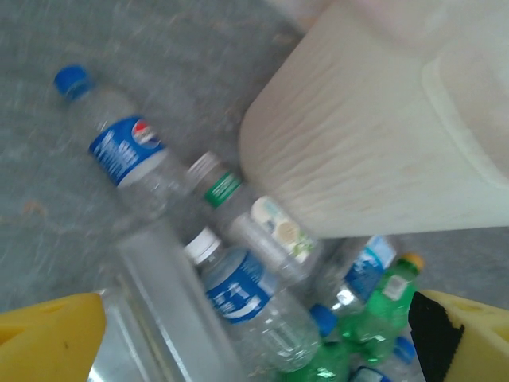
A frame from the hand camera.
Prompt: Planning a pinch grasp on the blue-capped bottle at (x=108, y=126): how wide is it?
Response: 2.2 inches

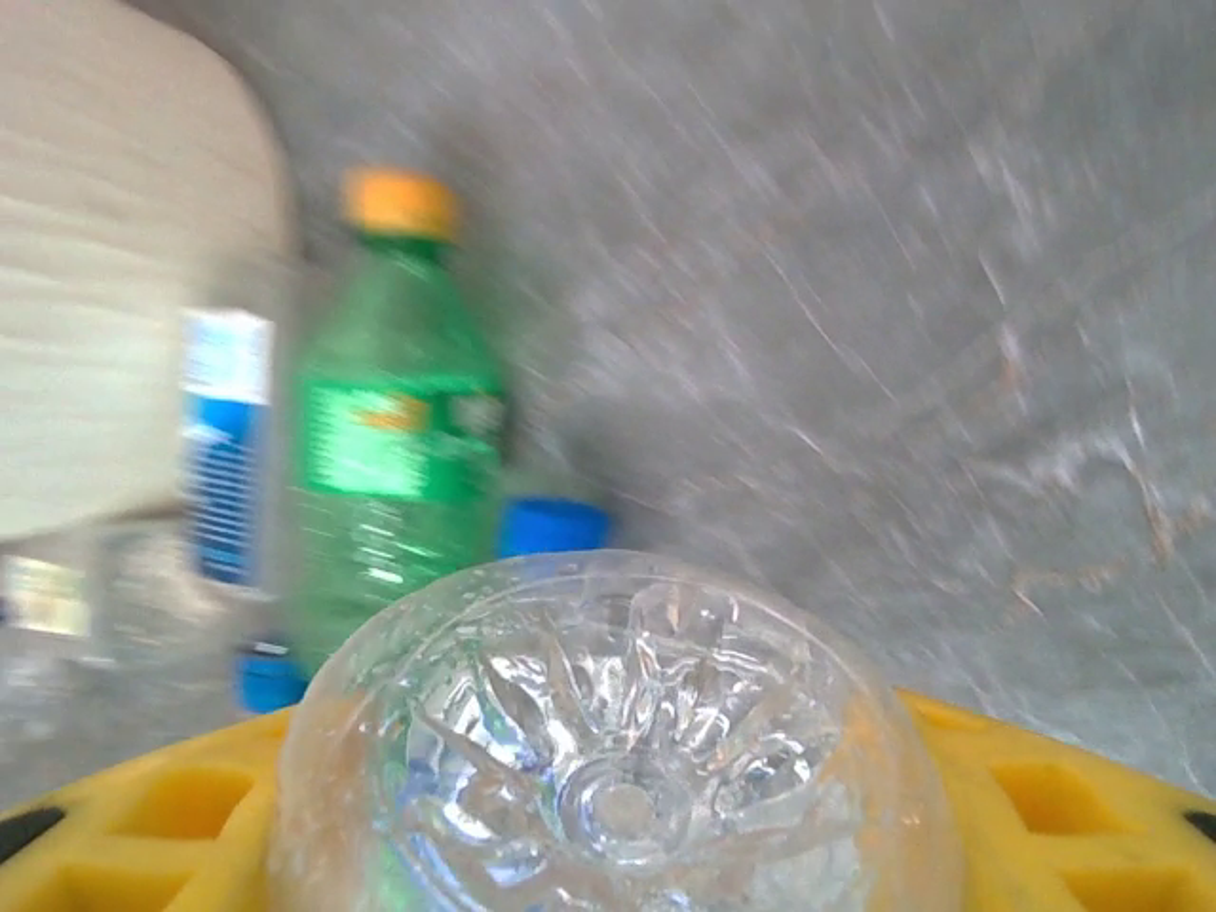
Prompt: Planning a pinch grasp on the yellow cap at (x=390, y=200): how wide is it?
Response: 0.7 inches

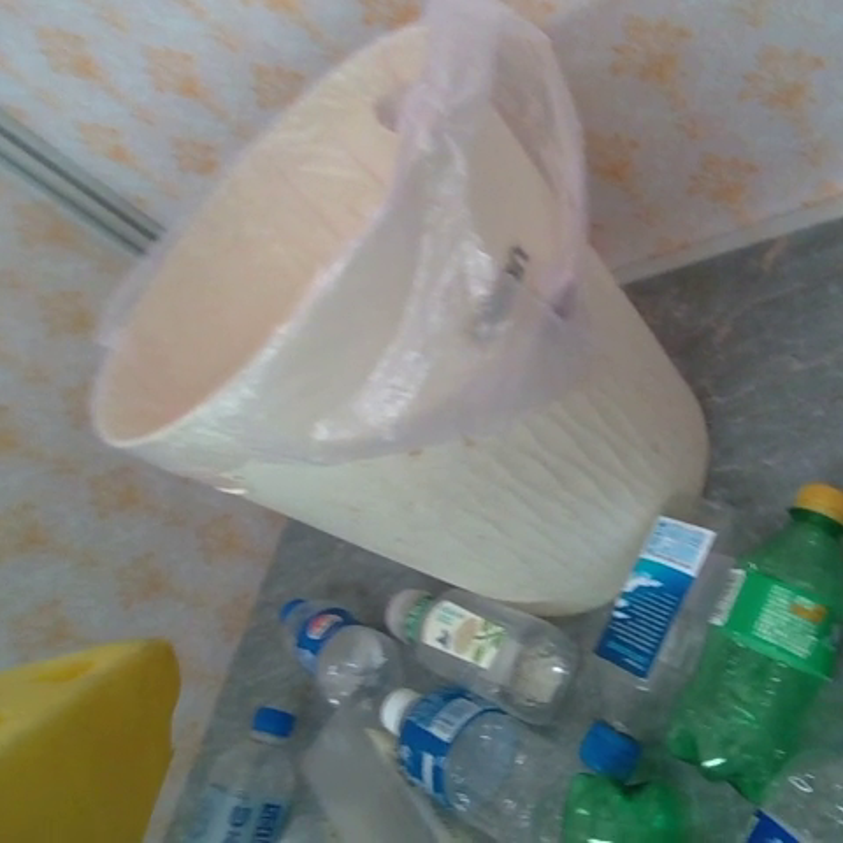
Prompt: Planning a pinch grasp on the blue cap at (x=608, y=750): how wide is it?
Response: 1.2 inches

